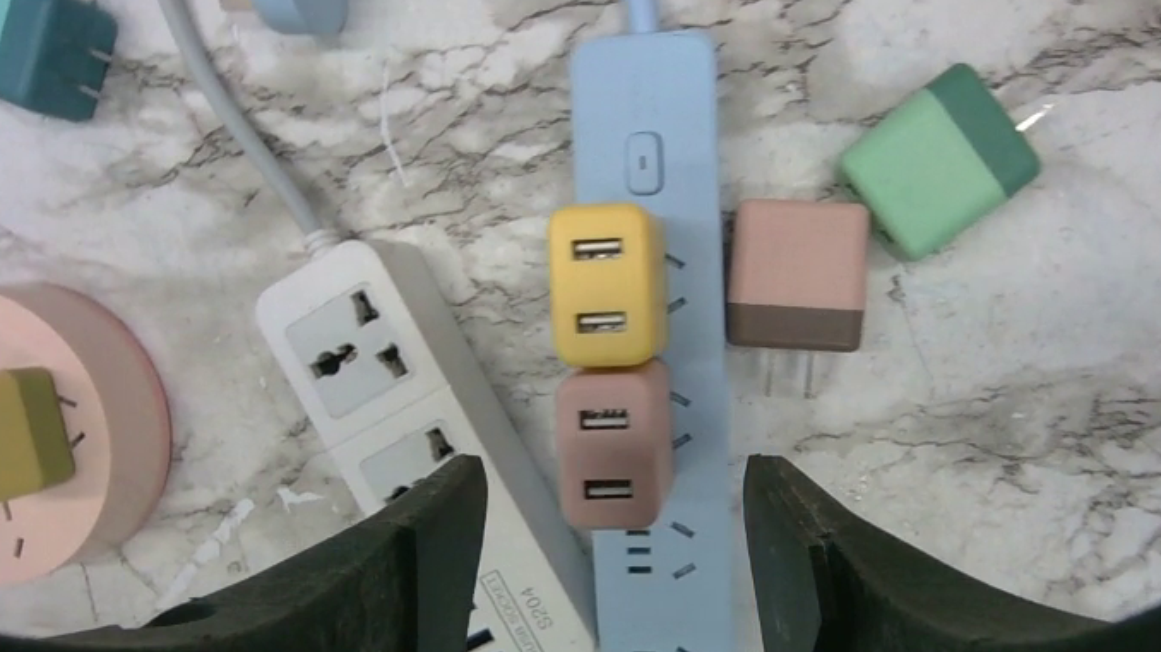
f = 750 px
the green plug at (946, 160) grasp width (inches)	1.8
range the teal plug at (17, 36) to the yellow adapter at (607, 247) (inches)	8.6
